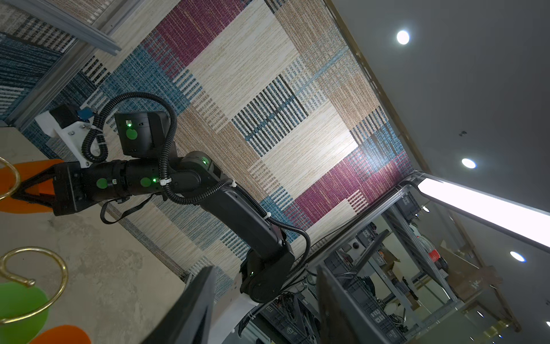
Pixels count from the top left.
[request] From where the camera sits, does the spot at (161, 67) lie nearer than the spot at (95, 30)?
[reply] nope
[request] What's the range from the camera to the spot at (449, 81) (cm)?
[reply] 163.3
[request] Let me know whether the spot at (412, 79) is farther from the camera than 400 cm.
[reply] nope
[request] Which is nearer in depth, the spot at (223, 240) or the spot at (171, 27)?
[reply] spot at (171, 27)
